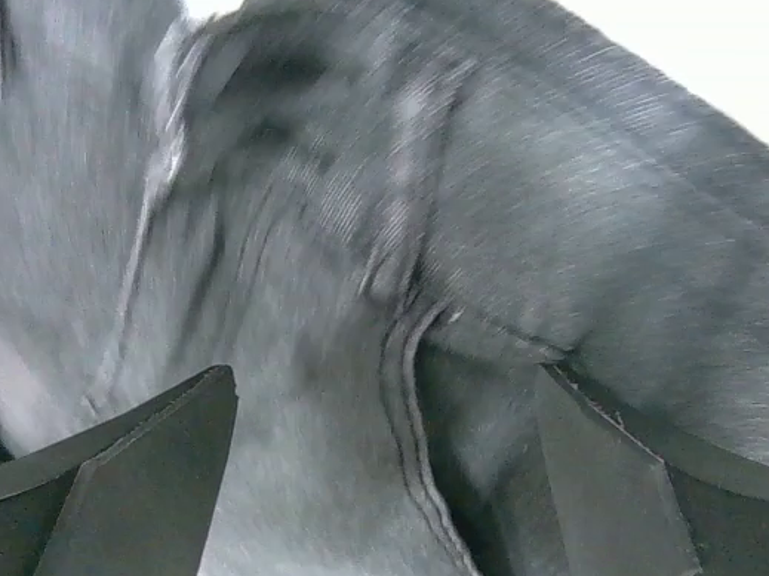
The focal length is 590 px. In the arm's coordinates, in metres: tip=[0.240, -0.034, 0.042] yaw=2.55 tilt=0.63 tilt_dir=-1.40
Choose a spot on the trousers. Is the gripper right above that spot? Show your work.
Trousers: at (300, 427)
Going straight down, the gripper lands at: (390, 368)
Gap right in the image ~ -0.029 m
Gap up in the image ~ -0.025 m
Image right, in the arm's axes = (cos(yaw), sin(yaw)) = (cos(2.55), sin(2.55)) = (-0.830, 0.558)
Image up, in the arm's axes = (-sin(yaw), cos(yaw)) = (-0.558, -0.830)
Move = gap right * image right + gap up * image up = -0.029 * (-0.830, 0.558) + (-0.025) * (-0.558, -0.830) = (0.038, 0.005) m
Target = tip + move = (0.240, -0.034) + (0.038, 0.005) = (0.278, -0.029) m
Length of the move = sqrt(0.038**2 + 0.005**2) = 0.038 m
Lined up (within 0.02 m)? 0.038 >= 0.02, so no
